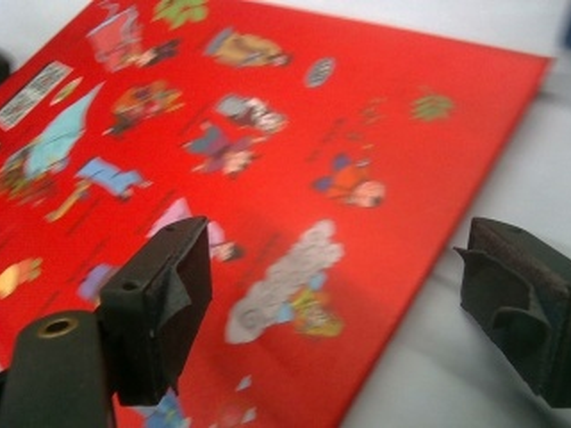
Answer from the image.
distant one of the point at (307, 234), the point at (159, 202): point at (159, 202)
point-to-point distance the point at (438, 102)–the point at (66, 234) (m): 0.151
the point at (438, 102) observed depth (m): 0.137
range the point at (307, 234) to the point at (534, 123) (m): 0.085
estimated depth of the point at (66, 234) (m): 0.158
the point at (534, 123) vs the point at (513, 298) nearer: point at (513, 298)
